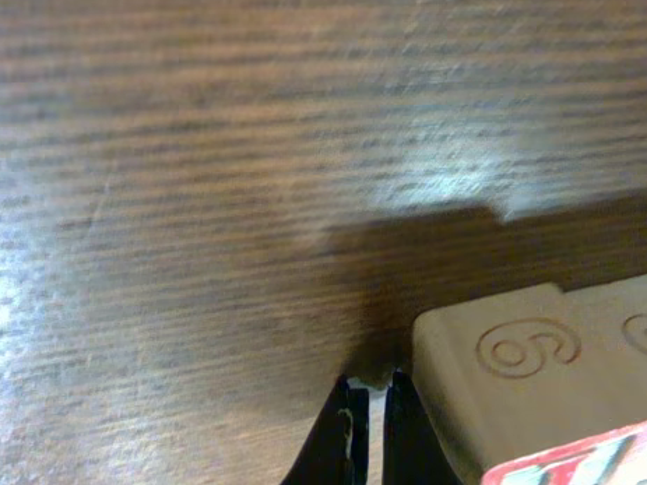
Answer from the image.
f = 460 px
What's the z-distance of the spot at x=45, y=421 from the camera?
Answer:
approx. 8.3 centimetres
How far off is the spot at x=499, y=203 from whoever took this picture?
Answer:
approx. 7.3 centimetres
Looking at this photo, what's the depth of the spot at x=403, y=424?
Answer:
approx. 7.1 centimetres
The spot at x=463, y=337: less than 10 centimetres from camera? True or false?
Answer:
true
Estimate the camera's range to the spot at x=477, y=302.
Answer:
approx. 8.4 centimetres
